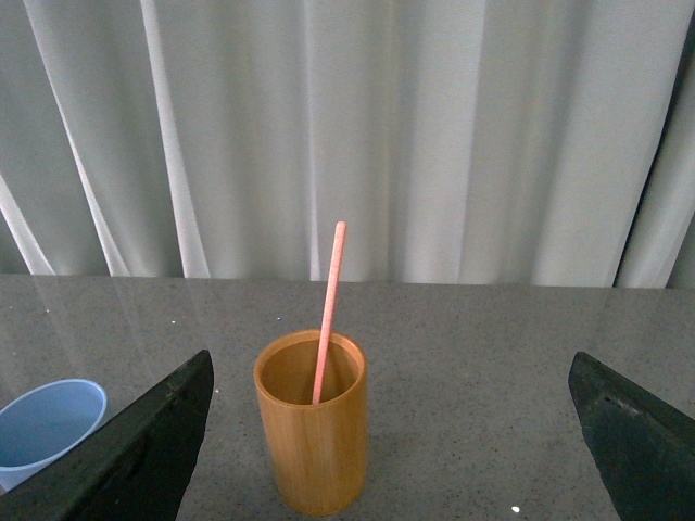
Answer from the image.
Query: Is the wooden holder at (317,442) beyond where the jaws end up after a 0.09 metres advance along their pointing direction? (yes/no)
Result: Yes
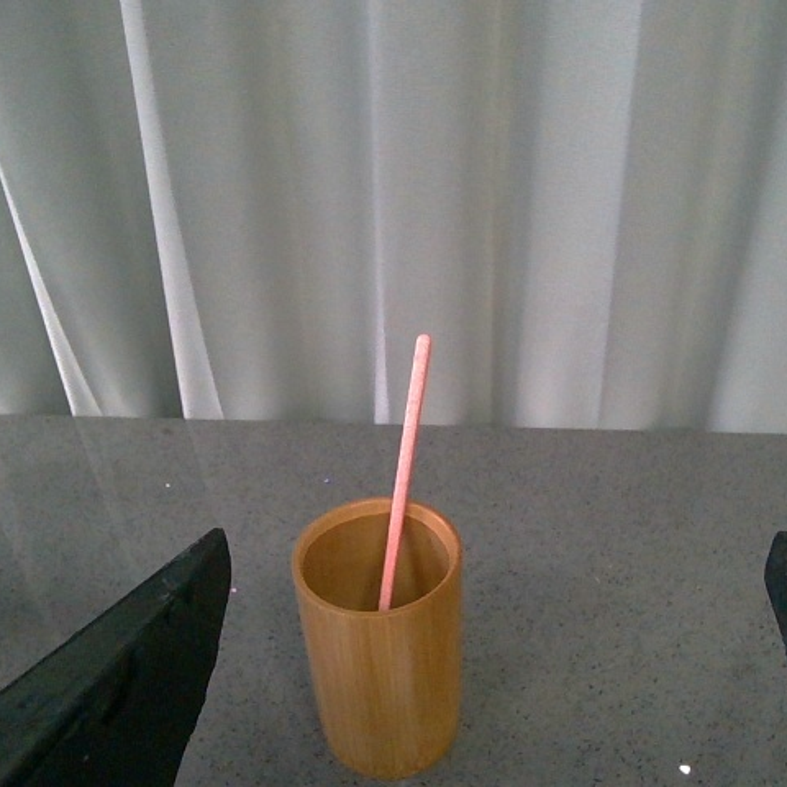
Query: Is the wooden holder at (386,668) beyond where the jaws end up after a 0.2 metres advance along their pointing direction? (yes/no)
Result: No
